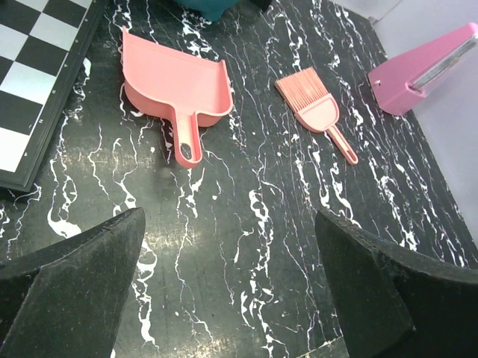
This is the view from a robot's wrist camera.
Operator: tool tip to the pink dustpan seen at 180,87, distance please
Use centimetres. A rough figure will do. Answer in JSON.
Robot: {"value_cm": 28}
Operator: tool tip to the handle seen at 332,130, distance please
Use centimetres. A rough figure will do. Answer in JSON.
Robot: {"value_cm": 42}
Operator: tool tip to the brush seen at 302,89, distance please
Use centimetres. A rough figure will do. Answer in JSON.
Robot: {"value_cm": 42}
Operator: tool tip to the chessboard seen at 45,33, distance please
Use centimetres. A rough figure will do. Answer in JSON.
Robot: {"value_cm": 29}
